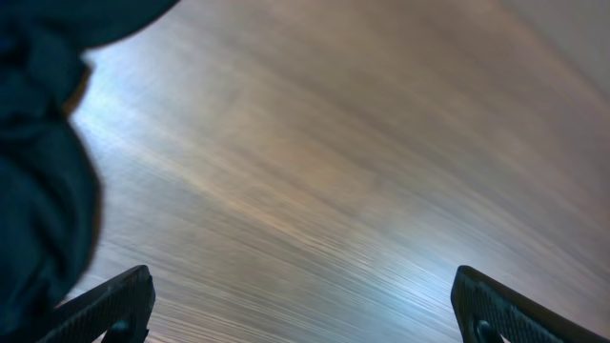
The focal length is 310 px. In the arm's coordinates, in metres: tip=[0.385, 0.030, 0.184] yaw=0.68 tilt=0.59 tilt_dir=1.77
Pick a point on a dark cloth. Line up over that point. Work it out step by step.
Dark cloth: pixel (50, 28)
Where the gripper would land: (239, 221)
Error right in the image: about -0.147 m
Error up in the image: about 0.149 m
Image right, in the arm's axes = (cos(yaw), sin(yaw)) = (cos(0.68), sin(0.68)) = (0.778, 0.629)
Image up, in the arm's axes = (-sin(yaw), cos(yaw)) = (-0.629, 0.778)
Move = error right * image right + error up * image up = -0.147 * (0.778, 0.629) + 0.149 * (-0.629, 0.778) = (-0.208, 0.023) m
New position = tip + move = (0.385, 0.030) + (-0.208, 0.023) = (0.177, 0.053) m
Distance to move = sqrt((-0.208)^2 + 0.023^2) = 0.209 m
Lined up to begin with (within 0.02 m)? 0.209 >= 0.02, so no
